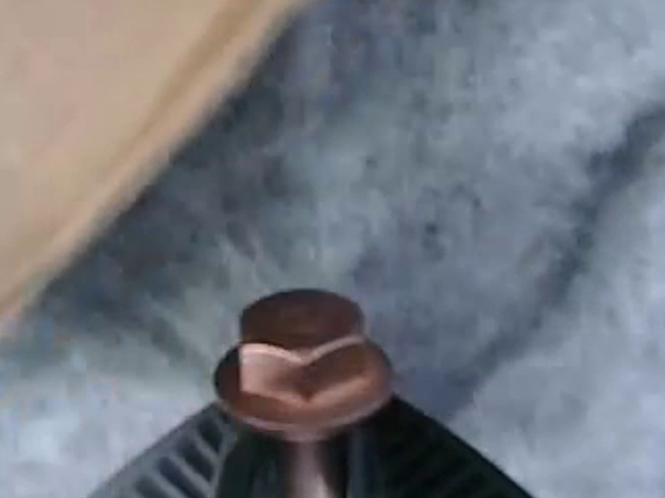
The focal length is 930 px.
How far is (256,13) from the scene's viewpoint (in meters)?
0.11

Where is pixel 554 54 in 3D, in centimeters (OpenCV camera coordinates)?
(2.6, -2.3, 11.1)

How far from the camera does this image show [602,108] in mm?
112

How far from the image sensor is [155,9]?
113 millimetres

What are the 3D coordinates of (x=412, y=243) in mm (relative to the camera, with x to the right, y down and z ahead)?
(10, -1, 119)

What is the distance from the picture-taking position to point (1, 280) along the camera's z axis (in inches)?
4.86

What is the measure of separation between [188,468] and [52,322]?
0.03 metres

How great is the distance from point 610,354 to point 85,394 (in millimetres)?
71

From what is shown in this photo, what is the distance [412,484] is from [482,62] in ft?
0.17

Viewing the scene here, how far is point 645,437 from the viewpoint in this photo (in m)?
0.12

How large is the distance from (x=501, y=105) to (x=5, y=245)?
66mm

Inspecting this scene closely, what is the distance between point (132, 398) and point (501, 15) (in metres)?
0.07

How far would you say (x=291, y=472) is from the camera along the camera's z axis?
0.365 ft

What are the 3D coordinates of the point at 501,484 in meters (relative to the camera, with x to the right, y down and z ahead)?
(0.019, 0.026, 0.100)

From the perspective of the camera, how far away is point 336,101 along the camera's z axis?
11.4 cm

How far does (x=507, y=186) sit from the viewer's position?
11.6 centimetres

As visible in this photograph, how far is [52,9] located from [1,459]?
62 mm

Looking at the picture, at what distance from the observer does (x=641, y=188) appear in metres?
0.11
